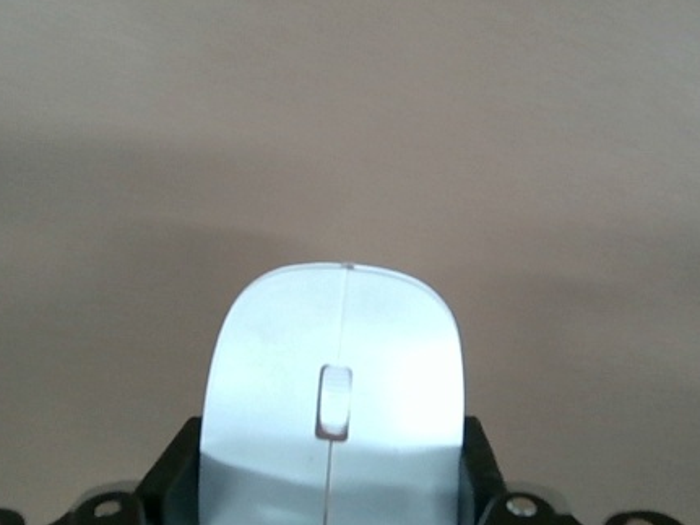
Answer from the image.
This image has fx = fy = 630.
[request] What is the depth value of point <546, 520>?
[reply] 4.4 inches.
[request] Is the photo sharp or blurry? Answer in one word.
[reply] Blurry
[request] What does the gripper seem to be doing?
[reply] Holding a computer mouse
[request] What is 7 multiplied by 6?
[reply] 7 multiplied by 6 is 42.
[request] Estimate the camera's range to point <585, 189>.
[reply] 9.0 inches.
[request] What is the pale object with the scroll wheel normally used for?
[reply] It is used to move a pointer and click on things on a computer.
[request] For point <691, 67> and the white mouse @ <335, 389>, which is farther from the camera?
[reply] Point <691, 67>.
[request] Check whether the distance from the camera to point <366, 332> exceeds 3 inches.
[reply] Yes.
